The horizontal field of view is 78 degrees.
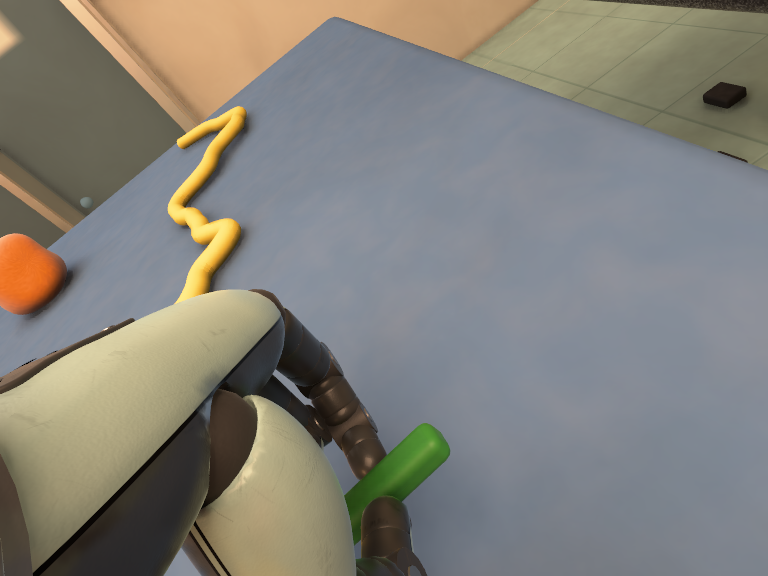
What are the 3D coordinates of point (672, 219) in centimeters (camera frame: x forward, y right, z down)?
(24.4, 15.0, -3.6)

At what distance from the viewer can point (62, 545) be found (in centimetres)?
5.2

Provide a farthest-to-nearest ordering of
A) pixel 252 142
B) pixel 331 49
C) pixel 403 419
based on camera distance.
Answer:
1. pixel 331 49
2. pixel 252 142
3. pixel 403 419

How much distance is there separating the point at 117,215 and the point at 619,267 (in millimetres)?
1006

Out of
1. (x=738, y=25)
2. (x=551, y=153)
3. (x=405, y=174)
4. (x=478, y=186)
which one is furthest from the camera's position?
(x=738, y=25)

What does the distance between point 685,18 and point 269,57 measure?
62.71 inches

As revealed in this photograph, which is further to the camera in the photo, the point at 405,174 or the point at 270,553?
the point at 405,174

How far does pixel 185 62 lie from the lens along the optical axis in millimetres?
1995

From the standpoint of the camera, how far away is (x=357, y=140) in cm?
53.7

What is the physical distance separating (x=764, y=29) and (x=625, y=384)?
1658 mm

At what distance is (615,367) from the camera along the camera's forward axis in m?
0.211

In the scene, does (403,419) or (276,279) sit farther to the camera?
(276,279)

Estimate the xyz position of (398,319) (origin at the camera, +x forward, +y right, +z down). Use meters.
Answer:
(0.309, 0.010, 0.021)

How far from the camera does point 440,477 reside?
0.733 ft

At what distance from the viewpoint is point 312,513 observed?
0.087 meters

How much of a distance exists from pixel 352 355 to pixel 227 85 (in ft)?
6.955

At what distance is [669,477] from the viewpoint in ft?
0.572

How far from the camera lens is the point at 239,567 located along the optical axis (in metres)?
0.081

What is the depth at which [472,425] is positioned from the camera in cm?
23.2

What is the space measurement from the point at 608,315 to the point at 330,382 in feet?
0.467

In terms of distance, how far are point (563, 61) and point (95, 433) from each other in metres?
2.074

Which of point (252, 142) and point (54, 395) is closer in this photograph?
point (54, 395)

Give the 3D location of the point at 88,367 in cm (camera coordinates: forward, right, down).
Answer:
(7.2, -4.5, 1.2)
